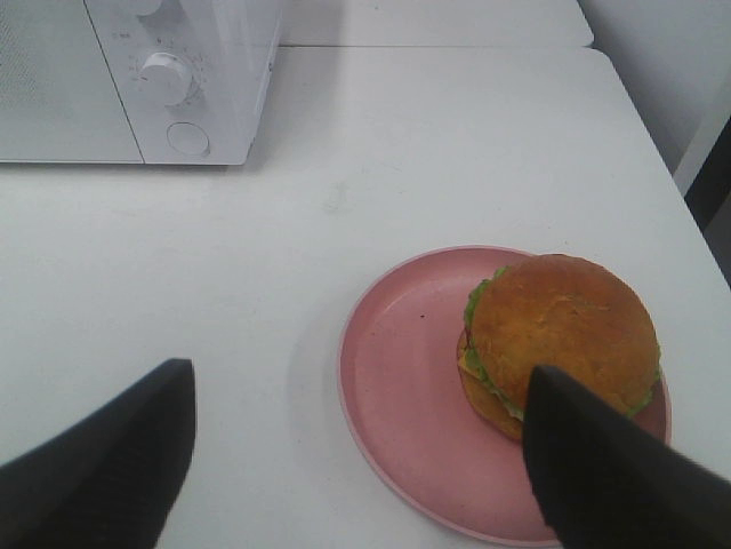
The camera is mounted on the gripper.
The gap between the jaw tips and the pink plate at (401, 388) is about 10 in.
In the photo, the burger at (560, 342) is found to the right of the gripper.
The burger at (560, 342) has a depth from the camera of 12 in.
